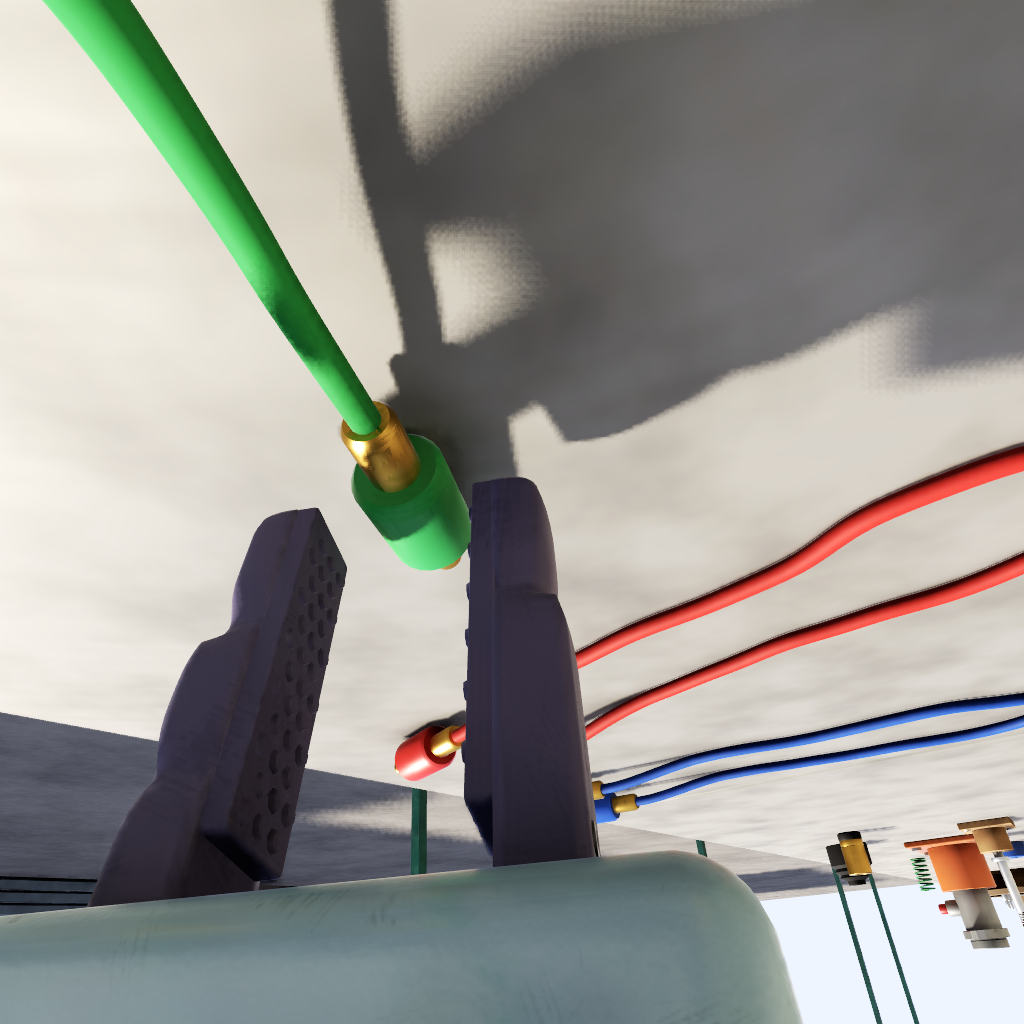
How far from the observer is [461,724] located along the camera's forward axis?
0.909 feet

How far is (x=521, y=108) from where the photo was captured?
0.255 ft

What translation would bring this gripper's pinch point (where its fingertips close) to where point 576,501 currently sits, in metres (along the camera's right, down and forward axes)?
(0.020, -0.003, 0.027)

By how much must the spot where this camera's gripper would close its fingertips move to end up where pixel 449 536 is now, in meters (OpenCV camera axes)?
(-0.005, 0.004, 0.006)

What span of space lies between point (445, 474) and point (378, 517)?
0.044 feet

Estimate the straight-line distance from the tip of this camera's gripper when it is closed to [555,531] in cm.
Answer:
4.1

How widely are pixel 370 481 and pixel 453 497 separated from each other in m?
0.015

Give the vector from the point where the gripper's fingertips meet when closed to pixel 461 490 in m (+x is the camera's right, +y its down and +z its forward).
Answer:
(-0.004, -0.005, 0.021)

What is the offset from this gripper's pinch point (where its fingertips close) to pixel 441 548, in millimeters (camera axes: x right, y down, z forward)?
(-7, 6, 7)

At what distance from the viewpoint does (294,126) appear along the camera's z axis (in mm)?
78

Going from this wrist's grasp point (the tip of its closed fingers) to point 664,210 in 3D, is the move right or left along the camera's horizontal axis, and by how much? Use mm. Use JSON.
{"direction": "right", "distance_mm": 26}

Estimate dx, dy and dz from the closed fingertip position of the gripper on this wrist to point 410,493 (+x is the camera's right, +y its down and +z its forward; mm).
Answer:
(-11, -4, -6)

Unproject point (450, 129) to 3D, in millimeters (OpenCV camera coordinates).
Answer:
(-7, -45, 79)

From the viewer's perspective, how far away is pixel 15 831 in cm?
449.8

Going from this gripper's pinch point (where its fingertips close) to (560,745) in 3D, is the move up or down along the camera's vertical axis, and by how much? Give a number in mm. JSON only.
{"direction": "down", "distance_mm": 25}

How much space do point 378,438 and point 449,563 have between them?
0.123 ft

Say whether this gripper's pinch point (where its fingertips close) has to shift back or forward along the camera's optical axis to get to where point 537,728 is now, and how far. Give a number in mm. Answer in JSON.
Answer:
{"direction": "back", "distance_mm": 42}

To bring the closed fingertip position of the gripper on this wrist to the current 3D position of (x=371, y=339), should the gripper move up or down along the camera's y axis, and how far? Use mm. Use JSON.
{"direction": "up", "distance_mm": 28}

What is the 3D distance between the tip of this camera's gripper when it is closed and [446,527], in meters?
0.007

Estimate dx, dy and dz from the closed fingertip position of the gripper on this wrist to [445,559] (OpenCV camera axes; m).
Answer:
(-0.007, 0.008, 0.011)
